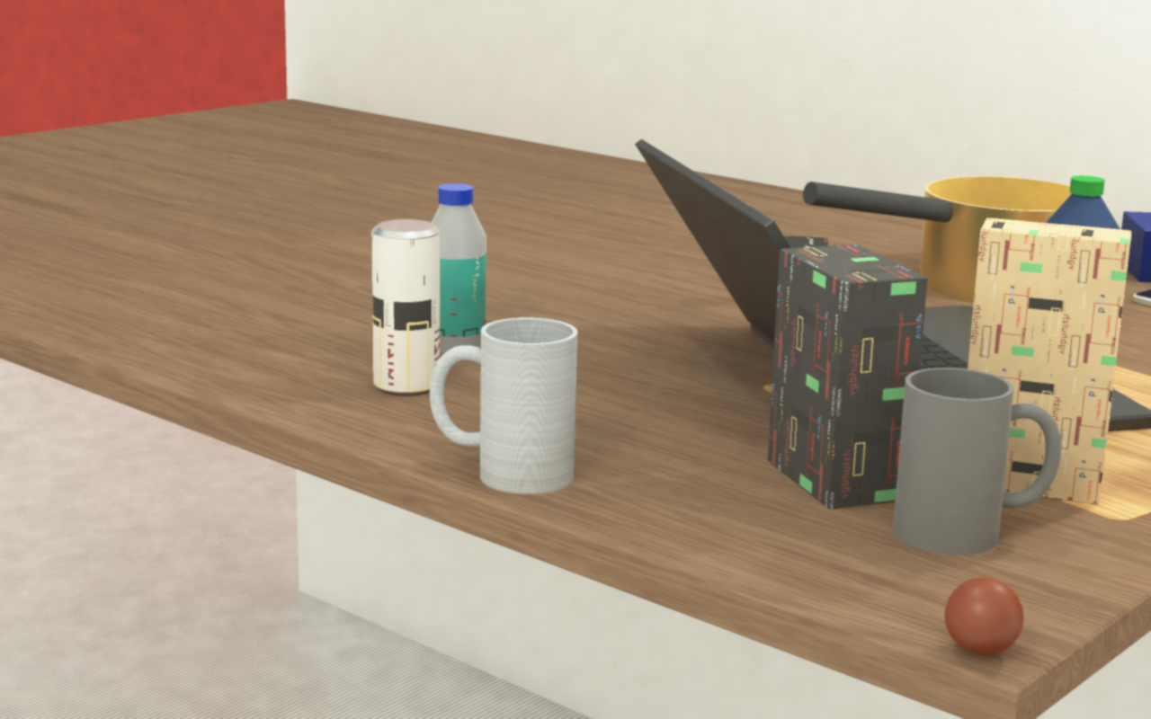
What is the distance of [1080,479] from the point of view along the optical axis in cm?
122.4

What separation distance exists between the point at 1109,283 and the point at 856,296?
0.563 feet

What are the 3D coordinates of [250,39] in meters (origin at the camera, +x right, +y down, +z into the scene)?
(-0.948, -0.934, 5.186)

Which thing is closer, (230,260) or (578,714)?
(230,260)

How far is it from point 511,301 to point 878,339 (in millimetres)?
583

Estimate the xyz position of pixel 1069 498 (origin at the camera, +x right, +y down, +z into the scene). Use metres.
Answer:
(0.342, 0.096, 1.230)

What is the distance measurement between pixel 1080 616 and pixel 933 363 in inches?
18.22

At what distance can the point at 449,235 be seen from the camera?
1.50 metres

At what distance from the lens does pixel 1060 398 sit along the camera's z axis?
3.980 ft

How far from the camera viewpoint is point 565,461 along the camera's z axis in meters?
1.23

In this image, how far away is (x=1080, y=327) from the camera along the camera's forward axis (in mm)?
1196

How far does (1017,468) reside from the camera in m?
1.24

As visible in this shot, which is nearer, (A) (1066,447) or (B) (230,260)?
(A) (1066,447)

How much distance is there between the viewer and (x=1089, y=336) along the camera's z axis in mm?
1196

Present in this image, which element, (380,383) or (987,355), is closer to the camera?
(987,355)

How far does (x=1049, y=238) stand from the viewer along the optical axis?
3.891 ft

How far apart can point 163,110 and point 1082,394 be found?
4602 millimetres
